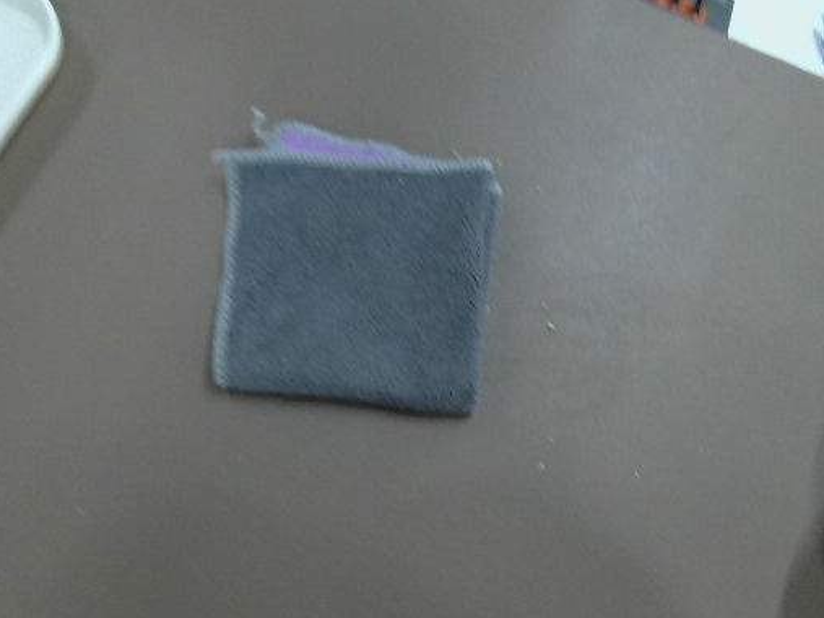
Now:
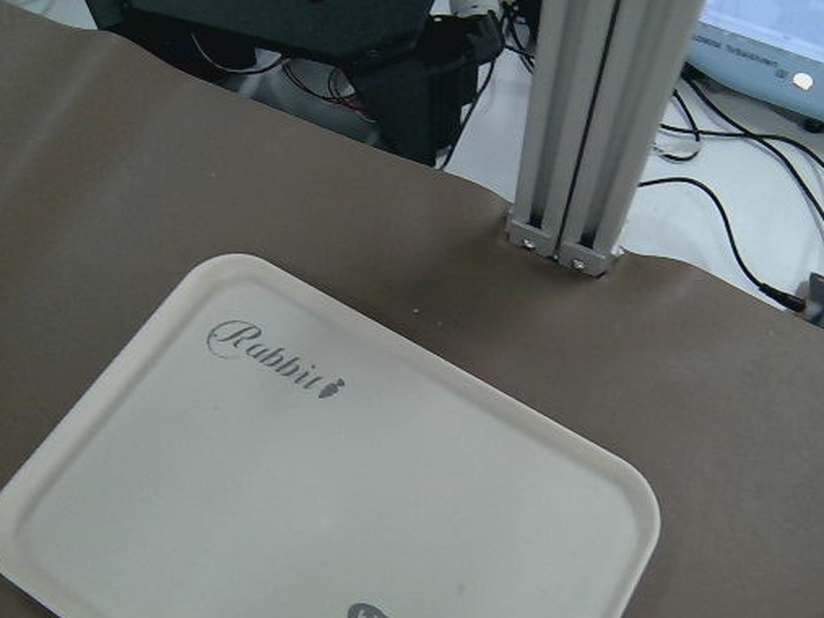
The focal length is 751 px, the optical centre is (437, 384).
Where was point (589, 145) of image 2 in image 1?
out of view
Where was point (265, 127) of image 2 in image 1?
out of view
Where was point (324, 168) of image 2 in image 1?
out of view
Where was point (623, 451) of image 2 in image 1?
out of view
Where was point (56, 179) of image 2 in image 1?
out of view
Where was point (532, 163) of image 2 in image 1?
out of view
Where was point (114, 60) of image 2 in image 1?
out of view
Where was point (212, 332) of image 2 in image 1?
out of view
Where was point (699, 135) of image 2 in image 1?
out of view
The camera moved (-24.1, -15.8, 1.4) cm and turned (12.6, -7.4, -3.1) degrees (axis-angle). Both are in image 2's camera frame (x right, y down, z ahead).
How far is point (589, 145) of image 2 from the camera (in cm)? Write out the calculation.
Match in image 1: out of view, so can't triangulate
Depth by eye ≈ 37.3 cm
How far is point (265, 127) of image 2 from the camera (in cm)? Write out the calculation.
Match in image 1: out of view, so can't triangulate
Depth by eye ≈ 51.1 cm
